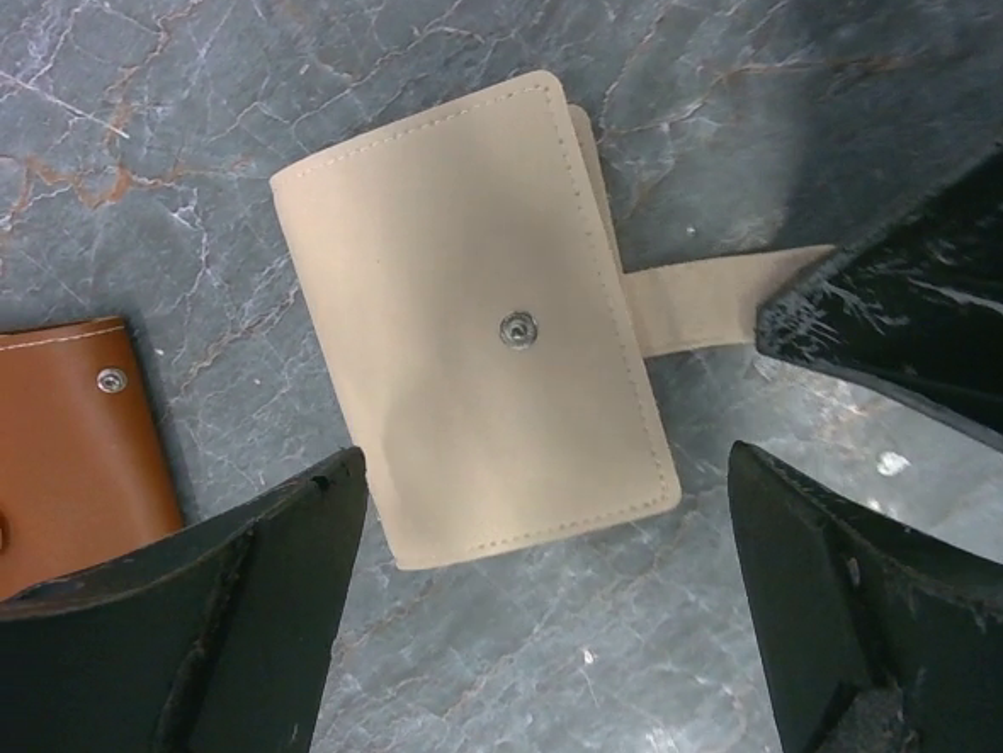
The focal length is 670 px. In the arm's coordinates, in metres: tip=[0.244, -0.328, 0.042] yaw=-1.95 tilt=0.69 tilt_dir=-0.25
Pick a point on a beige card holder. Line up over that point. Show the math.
Beige card holder: at (478, 311)
Where the gripper would land: (550, 456)
Offset right in the picture ~ -0.017 m
Offset up in the picture ~ 0.034 m
Picture right, in the arm's axes = (cos(yaw), sin(yaw)) = (cos(-1.95), sin(-1.95)) = (-0.370, -0.929)
Picture up, in the arm's axes = (-sin(yaw), cos(yaw)) = (0.929, -0.370)
Move = offset right * picture right + offset up * picture up = -0.017 * (-0.370, -0.929) + 0.034 * (0.929, -0.370) = (0.038, 0.003) m
Goal = tip + move = (0.244, -0.328) + (0.038, 0.003) = (0.282, -0.325) m
Distance to move = sqrt(0.038**2 + 0.003**2) = 0.038 m
Lined up already (within 0.02 m)? 0.038 >= 0.02, so no
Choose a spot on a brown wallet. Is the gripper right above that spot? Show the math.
Brown wallet: at (68, 456)
Where the gripper would land: (550, 456)
Offset right in the picture ~ -0.131 m
Offset up in the picture ~ -0.005 m
Picture right, in the arm's axes = (cos(yaw), sin(yaw)) = (cos(-1.95), sin(-1.95)) = (-0.370, -0.929)
Picture up, in the arm's axes = (-sin(yaw), cos(yaw)) = (0.929, -0.370)
Move = offset right * picture right + offset up * picture up = -0.131 * (-0.370, -0.929) + (-0.005) * (0.929, -0.370) = (0.044, 0.124) m
Goal = tip + move = (0.244, -0.328) + (0.044, 0.124) = (0.288, -0.204) m
Distance to move = sqrt(0.044**2 + 0.124**2) = 0.132 m
Lined up (within 0.02 m)? 0.132 >= 0.02, so no
